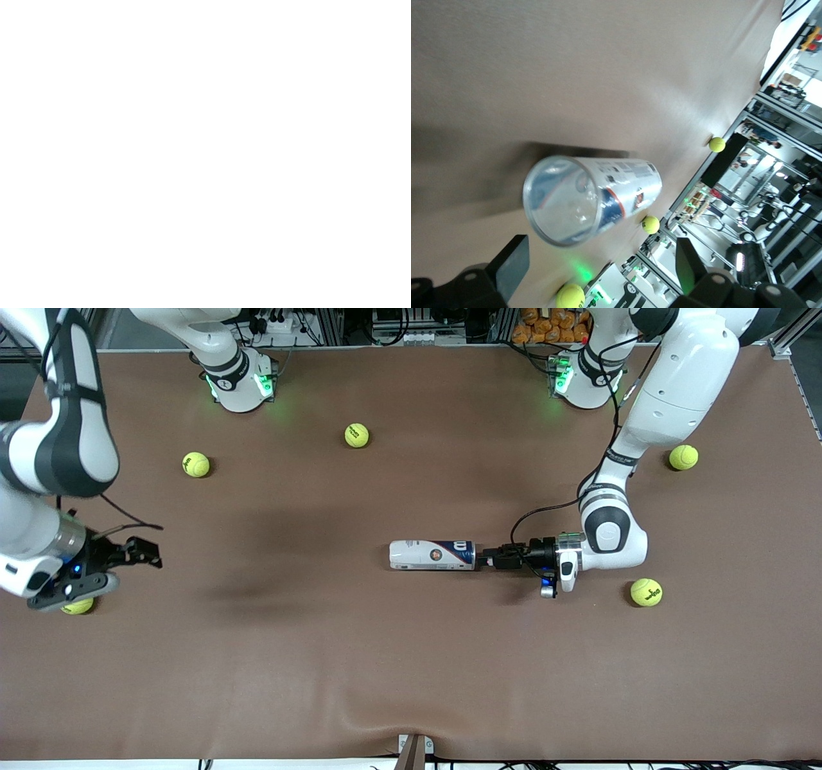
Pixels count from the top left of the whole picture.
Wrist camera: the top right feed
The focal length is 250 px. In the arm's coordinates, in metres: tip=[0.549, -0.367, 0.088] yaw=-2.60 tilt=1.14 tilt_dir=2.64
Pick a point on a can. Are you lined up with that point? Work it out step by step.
Can: pixel (594, 195)
Going straight down, the gripper lands at: (515, 166)
Error right in the picture ≈ 0.033 m
Error up in the picture ≈ -0.030 m
Picture right, in the arm's axes = (cos(yaw), sin(yaw)) = (cos(-2.60), sin(-2.60)) = (-0.857, -0.516)
Picture up, in the arm's axes = (-sin(yaw), cos(yaw)) = (0.516, -0.857)
Move = error right · picture right + error up · picture up = 0.033 · (-0.857, -0.516) + (-0.030) · (0.516, -0.857) = (-0.044, 0.009) m
Goal = tip + move = (0.549, -0.367) + (-0.044, 0.009) = (0.505, -0.358) m
Distance to move = √((-0.044)² + 0.009²) = 0.045 m
Lined up (within 0.02 m)? 0.045 ≥ 0.02, so no
